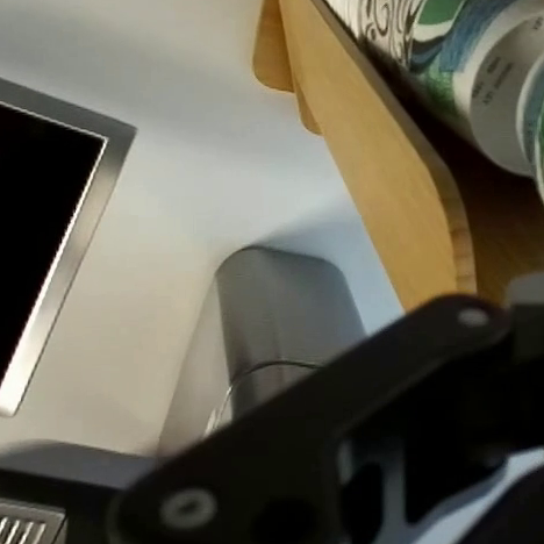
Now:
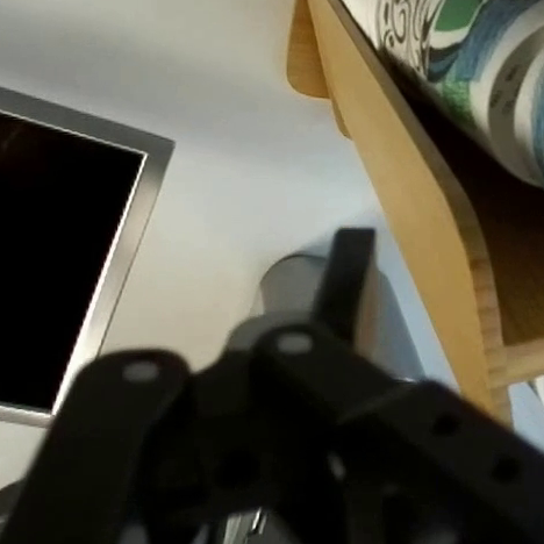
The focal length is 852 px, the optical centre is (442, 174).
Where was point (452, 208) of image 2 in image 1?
[436, 181]
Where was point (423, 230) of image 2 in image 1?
[400, 208]
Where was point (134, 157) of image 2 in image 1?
[94, 142]
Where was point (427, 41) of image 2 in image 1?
[410, 34]
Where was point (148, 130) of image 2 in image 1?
[110, 115]
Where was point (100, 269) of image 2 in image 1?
[52, 255]
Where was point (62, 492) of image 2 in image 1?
on the gripper
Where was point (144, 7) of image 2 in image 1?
out of view
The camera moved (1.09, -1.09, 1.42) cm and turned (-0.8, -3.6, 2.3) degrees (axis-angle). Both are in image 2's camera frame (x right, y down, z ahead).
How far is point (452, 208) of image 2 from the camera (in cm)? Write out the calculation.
Same point in image 1: (436, 181)
Lens distortion: small
With the camera's turn undone = (436, 181) rotated by (0.8, 3.6, -2.3) degrees = (490, 168)
Shift in y = 168 - 208 = -40 px
Pixels from centre = 168 - 174 = -6 px
Depth = (focal length * move down - pixels from centre * move ahead) / shift = (852 * (-1.09) - (-6) * 1.42) / (-40) = (-928.68 - (-8.52)) / (-40) = -920.16 / (-40) = 23.0 cm
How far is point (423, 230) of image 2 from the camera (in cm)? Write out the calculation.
Same point in image 1: (400, 208)
Lens distortion: small
With the camera's turn undone = (400, 208) rotated by (0.8, 3.6, -2.3) degrees = (455, 197)
Shift in y = 197 - 230 = -33 px
Pixels from centre = 197 - 174 = 23 px
Depth = (focal length * move down - pixels from centre * move ahead) / shift = (852 * (-1.09) - 23 * 1.42) / (-33) = (-928.68 - 32.66) / (-33) = -961.34 / (-33) = 29.1 cm
